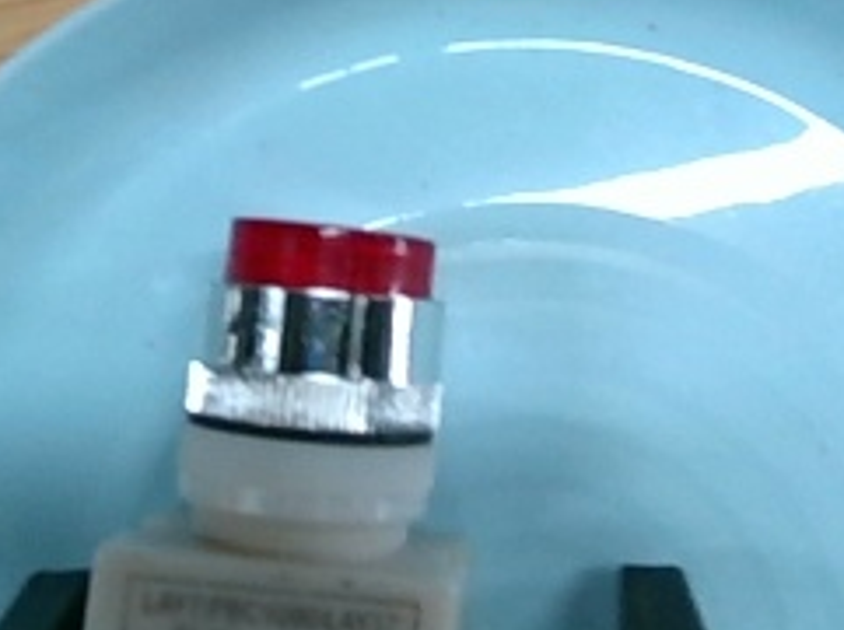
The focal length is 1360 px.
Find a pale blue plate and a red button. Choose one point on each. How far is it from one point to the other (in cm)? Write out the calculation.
Pale blue plate: pixel (842, 316), depth ≈ 16.3 cm
Red button: pixel (274, 253), depth ≈ 15.0 cm
Gap in the image plane ≈ 6.7 cm
Depth gap = 16.3 - 15.0 = 1.3 cm
Total distance = sqrt(gap in the image plane^2 + depth gap^2) = sqrt(6.7^2 + 1.3^2) = 6.8 cm
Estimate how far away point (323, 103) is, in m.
0.166
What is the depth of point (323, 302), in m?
0.148
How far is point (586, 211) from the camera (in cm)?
16.5
